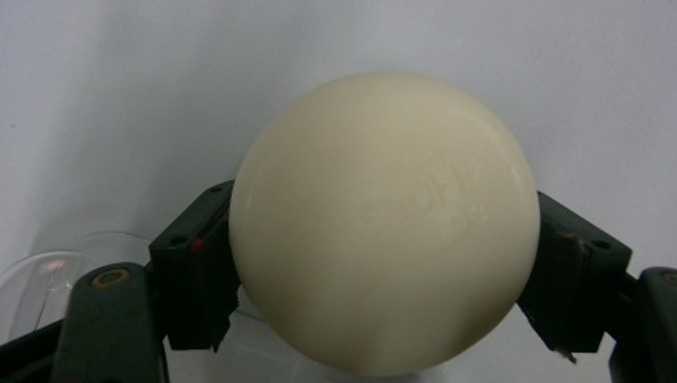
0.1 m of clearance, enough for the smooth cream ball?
yes
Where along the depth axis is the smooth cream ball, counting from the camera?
approximately 0.067 m
